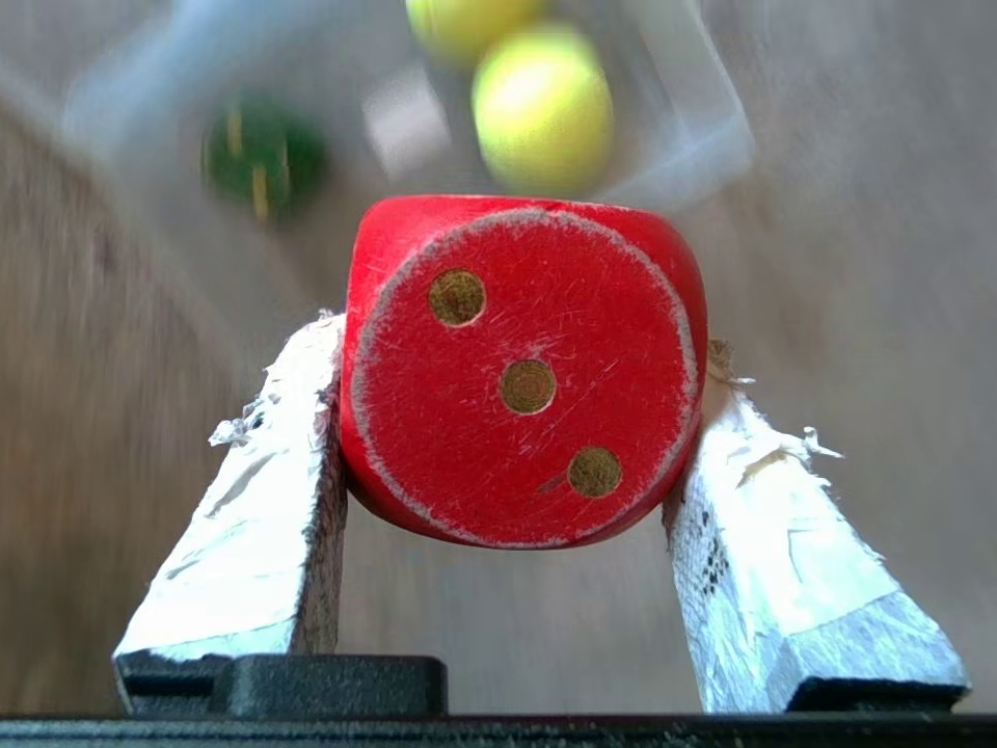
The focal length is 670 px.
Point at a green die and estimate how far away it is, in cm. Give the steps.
Position in the image: (261, 147)
Endpoints: (214, 124), (310, 191)
Apparent size = √((310 - 214)² + (191 - 124)²) = 117 px
Actual size ≈ 6.6 cm
Distance = focal length · actual size / apparent size = 670 · 6.6 / 117 = 37.8 cm
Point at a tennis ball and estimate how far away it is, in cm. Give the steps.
Position in the image: (543, 107)
Endpoints: (476, 122), (611, 100)
Apparent size = √((611 - 476)² + (122 - 100)²) = 137 px
Actual size ≈ 6.7 cm
Distance = focal length · actual size / apparent size = 670 · 6.7 / 137 = 32.8 cm
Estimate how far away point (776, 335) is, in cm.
37.7
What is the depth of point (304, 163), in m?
0.383
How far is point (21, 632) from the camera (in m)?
0.511
